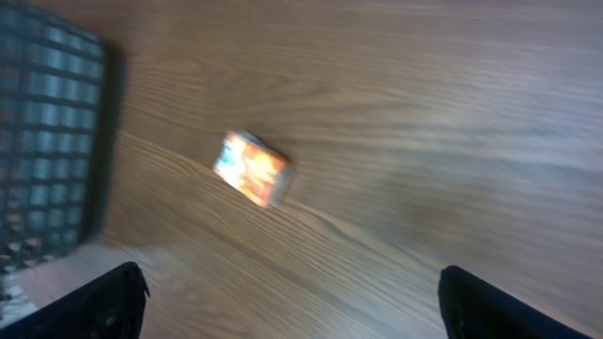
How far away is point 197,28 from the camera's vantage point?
0.390 meters

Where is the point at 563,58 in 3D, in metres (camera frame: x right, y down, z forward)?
(0.182, -0.075, 0.208)

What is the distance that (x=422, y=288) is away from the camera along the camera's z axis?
0.828 feet

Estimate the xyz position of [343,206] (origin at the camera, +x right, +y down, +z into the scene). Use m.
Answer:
(0.042, 0.036, 0.288)

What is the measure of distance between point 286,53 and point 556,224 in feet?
0.894

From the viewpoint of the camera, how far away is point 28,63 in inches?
14.11

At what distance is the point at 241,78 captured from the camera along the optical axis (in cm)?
35.2

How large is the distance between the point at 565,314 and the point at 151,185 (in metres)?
0.461

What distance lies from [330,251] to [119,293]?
23.2 cm

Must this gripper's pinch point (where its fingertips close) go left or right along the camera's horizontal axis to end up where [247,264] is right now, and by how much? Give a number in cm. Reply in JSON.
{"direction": "left", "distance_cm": 5.8}

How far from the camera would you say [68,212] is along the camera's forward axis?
1.452 feet

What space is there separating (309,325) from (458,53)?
0.925ft

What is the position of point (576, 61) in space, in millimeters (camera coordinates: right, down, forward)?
(187, -72, 205)

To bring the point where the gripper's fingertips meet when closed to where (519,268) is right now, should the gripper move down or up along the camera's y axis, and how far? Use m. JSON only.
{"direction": "down", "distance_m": 0.038}

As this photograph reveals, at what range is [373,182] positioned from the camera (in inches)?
10.77

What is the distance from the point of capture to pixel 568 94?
0.206 meters

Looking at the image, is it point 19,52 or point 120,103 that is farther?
point 120,103

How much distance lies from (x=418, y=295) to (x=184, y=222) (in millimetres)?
292

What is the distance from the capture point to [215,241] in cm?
37.2

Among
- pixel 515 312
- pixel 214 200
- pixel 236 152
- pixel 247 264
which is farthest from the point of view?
pixel 214 200

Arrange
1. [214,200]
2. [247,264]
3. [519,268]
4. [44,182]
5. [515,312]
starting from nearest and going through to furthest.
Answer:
[515,312] < [519,268] < [247,264] < [214,200] < [44,182]

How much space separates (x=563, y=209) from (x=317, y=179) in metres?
0.190

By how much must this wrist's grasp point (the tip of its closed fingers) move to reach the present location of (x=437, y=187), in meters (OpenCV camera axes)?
(0.113, -0.019, 0.152)

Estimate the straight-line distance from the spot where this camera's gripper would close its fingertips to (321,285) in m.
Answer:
0.220

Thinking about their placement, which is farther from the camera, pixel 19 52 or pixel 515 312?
pixel 19 52

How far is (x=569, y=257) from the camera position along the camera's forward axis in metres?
0.205

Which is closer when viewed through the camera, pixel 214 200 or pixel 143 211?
pixel 214 200
